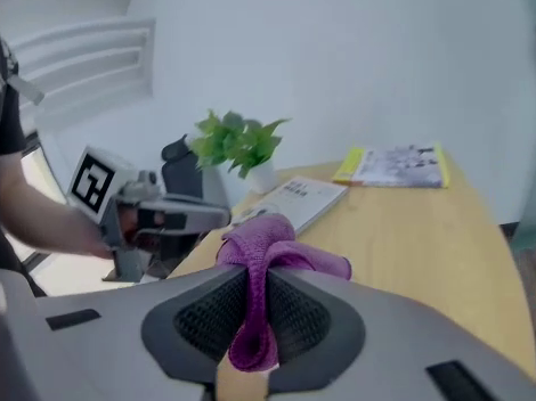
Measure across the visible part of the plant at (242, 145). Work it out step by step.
True size ≈ 22.5 cm
Edge pixels: (193, 139), (272, 150)
Size in pixels = √((272 - 193)² + (150 - 139)²) = 80 px
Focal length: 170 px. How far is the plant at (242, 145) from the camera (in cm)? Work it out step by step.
Depth = focal length · true size / size in pixels = 170 · 22.5 / 80 = 47.8 cm
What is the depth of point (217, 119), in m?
0.420
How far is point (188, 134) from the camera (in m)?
1.376
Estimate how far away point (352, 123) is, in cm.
74.4
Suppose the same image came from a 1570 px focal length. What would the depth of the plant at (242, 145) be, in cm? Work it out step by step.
Depth = focal length · true size / size in pixels = 1570 · 22.5 / 80 = 441.6 cm
